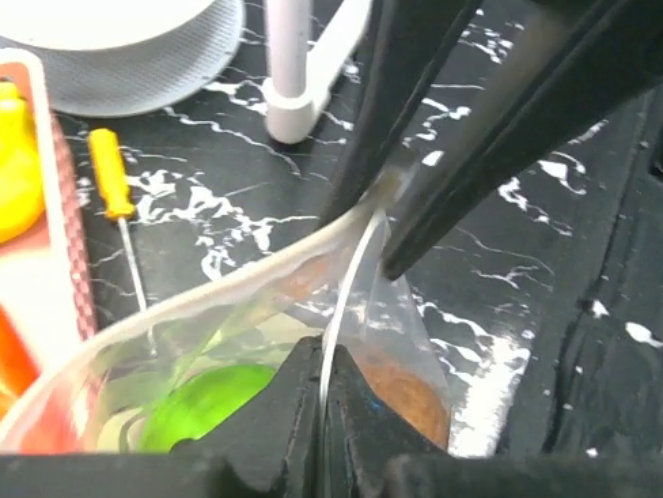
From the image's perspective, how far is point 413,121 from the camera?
45.1 cm

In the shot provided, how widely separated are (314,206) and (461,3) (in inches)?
12.09

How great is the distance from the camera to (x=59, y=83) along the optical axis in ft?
1.382

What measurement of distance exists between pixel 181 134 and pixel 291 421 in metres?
0.372

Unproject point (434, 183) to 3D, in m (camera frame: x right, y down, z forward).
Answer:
(0.023, -0.014, 0.131)

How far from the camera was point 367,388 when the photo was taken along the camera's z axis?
0.356ft

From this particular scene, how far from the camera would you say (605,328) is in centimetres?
38.3

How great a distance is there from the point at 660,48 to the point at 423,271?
30.1cm

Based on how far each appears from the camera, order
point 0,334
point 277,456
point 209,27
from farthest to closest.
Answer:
1. point 209,27
2. point 0,334
3. point 277,456

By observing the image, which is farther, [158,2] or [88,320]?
[158,2]

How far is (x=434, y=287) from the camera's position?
387 mm

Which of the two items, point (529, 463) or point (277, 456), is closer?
point (529, 463)

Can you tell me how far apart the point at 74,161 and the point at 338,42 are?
0.212m

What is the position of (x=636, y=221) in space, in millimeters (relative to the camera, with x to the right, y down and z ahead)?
(220, -20, 423)

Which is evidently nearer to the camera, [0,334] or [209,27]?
[0,334]

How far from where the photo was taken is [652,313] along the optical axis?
389 millimetres

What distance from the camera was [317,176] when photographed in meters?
0.422

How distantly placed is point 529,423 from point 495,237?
0.128 meters

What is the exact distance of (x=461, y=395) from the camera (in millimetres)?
354

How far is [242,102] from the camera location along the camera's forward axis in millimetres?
447

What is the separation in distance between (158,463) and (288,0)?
324 millimetres

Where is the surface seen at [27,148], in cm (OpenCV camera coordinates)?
(-17.8, -5.8, 34.6)

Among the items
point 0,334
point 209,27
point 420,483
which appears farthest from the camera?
point 209,27
